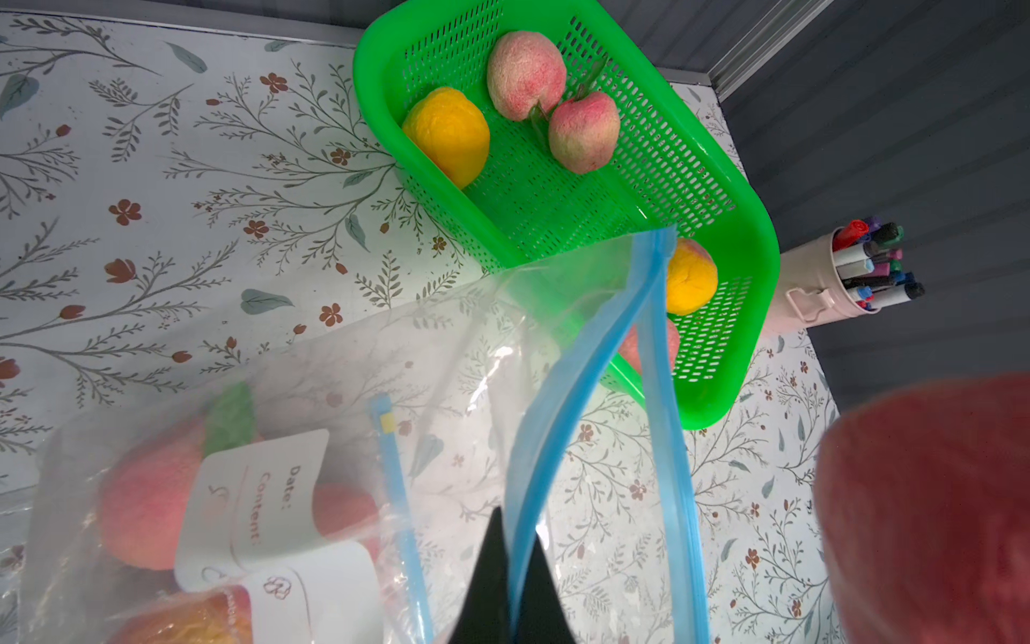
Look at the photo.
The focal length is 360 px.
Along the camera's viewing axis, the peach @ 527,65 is 31.6 cm out.
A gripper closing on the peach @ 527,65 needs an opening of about 7.4 cm.
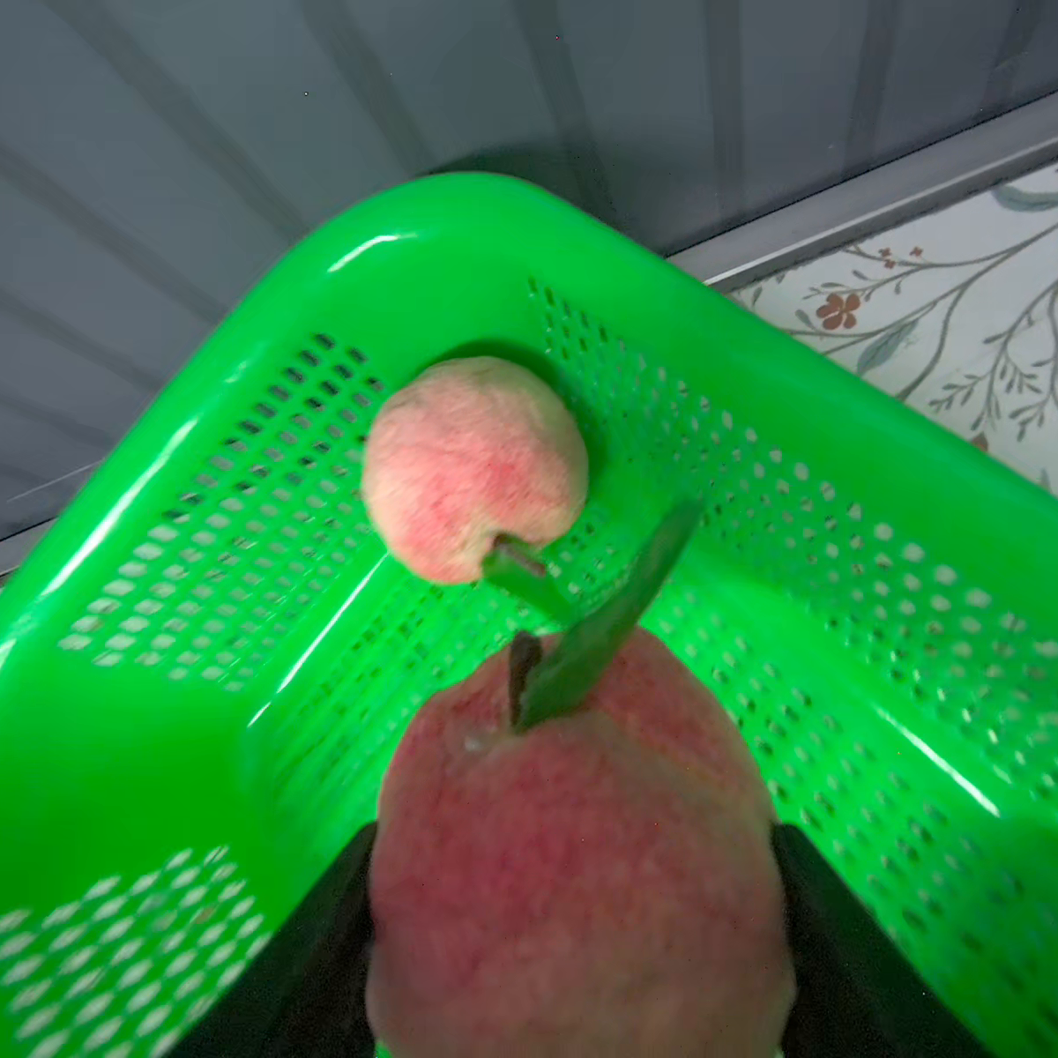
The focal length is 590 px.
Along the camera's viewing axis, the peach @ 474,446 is 16.8 cm out.
